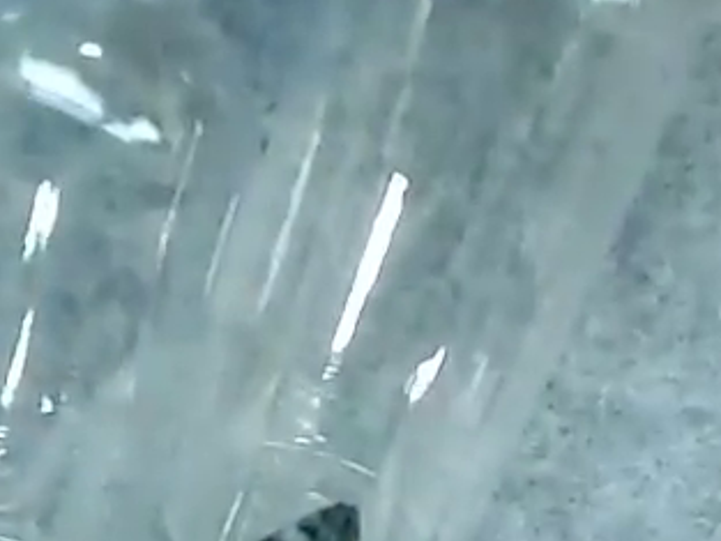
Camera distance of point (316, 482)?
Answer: roughly 16.3 centimetres
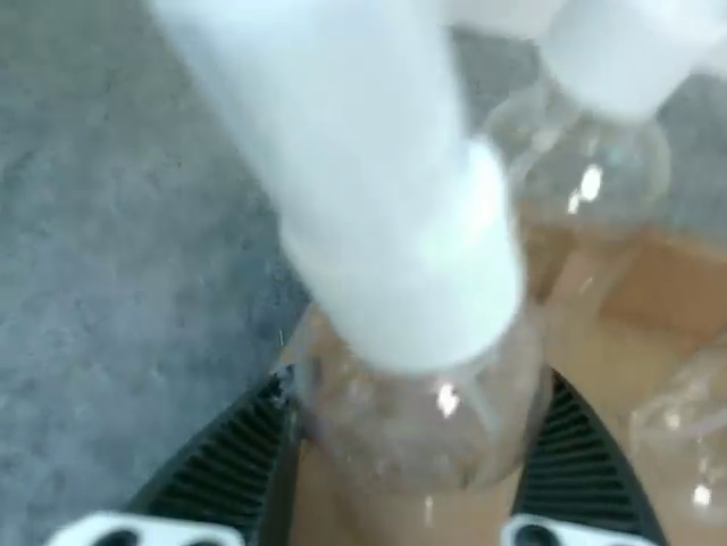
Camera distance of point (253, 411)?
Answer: roughly 9.9 centimetres
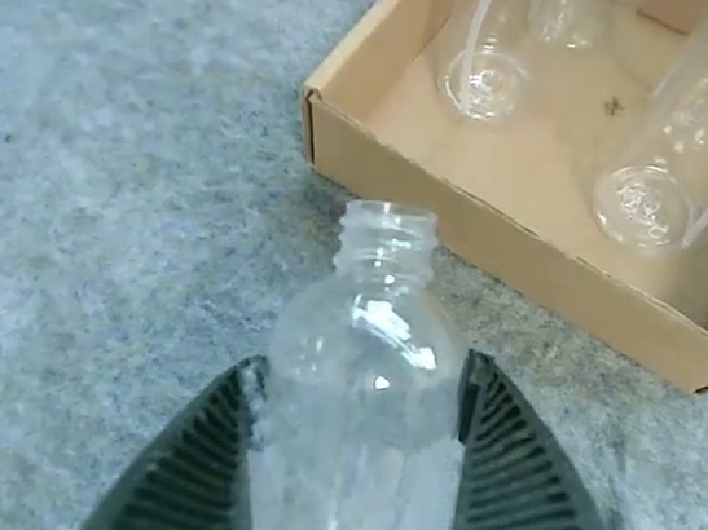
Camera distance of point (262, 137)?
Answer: roughly 21.4 centimetres
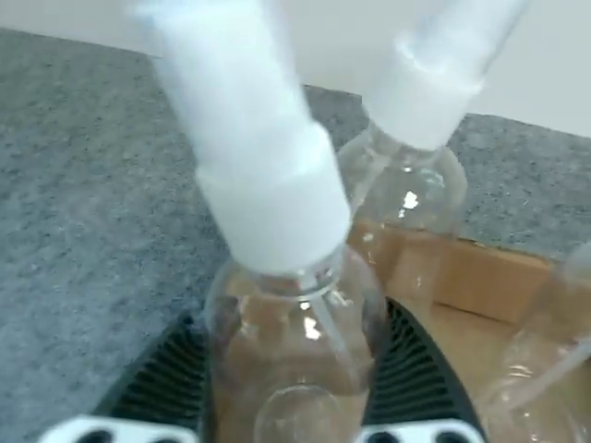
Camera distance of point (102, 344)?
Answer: roughly 18.3 centimetres
